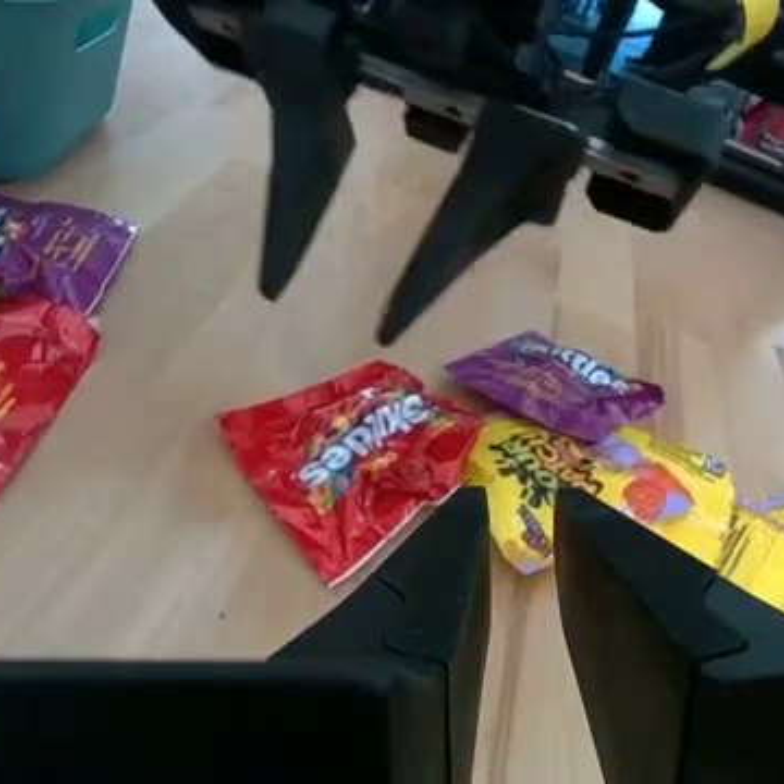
Judged from the camera's view, is the sentence 'the red candy packet @ (353,447) is not on the gripper's right' false or true? true
In pixel coordinates, is x of the red candy packet @ (353,447) minus x of the purple candy packet @ (532,373) positive or negative? negative
